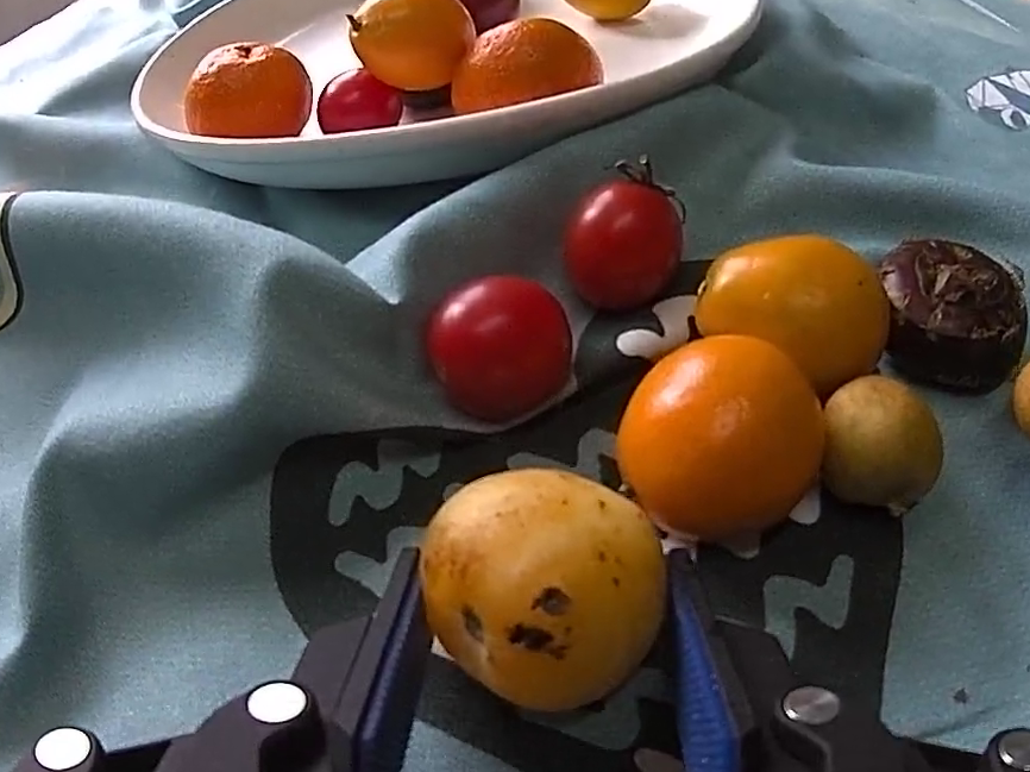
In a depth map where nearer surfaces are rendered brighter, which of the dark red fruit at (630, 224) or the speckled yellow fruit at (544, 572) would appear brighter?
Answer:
The speckled yellow fruit
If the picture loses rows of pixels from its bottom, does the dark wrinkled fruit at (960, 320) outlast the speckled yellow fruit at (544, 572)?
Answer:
Yes
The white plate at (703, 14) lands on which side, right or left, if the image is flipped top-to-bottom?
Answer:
Right
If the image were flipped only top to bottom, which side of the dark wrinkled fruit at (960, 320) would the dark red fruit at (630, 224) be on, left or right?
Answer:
Left
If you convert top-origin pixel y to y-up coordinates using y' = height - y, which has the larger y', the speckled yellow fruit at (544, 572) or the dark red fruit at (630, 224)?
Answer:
The dark red fruit
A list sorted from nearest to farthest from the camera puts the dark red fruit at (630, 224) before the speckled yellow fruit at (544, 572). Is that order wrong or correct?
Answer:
Wrong
